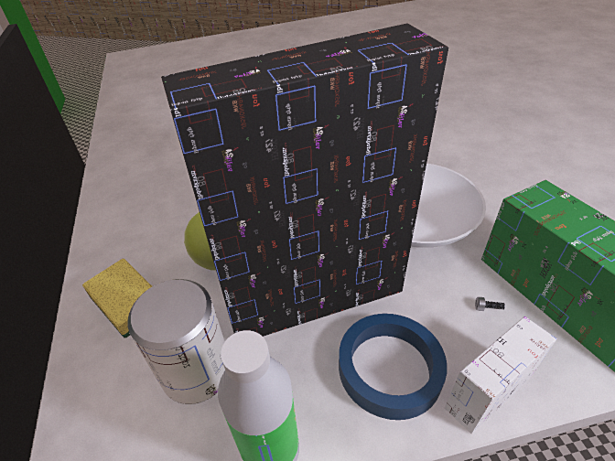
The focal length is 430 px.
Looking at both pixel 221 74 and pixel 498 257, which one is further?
pixel 498 257

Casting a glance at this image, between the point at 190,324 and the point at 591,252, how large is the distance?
364mm

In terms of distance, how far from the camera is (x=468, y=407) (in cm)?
37.4

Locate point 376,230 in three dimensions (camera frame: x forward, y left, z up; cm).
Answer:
(41.3, -6.5, 0.1)

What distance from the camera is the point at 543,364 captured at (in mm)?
437

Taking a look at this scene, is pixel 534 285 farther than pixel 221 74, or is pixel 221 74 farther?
pixel 534 285

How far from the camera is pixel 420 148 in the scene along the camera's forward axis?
0.36m

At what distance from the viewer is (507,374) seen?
0.35 m

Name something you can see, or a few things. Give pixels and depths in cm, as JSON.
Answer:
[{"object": "sponge", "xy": [116, 293], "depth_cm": 48.1}, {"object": "box", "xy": [498, 373], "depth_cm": 35.5}, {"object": "bolt", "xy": [484, 304], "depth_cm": 47.3}]

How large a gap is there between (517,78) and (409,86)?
2.200 feet

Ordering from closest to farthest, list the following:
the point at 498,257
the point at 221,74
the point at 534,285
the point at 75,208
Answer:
the point at 221,74
the point at 534,285
the point at 498,257
the point at 75,208

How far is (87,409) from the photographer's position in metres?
0.41

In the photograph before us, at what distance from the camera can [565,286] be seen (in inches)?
17.38

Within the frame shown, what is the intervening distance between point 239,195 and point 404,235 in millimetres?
187

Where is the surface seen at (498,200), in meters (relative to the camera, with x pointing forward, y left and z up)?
(0.612, -0.262, 0.041)

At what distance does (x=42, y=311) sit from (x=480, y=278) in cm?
81.2

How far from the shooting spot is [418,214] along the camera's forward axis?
592mm

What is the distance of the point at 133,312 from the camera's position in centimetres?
36.0
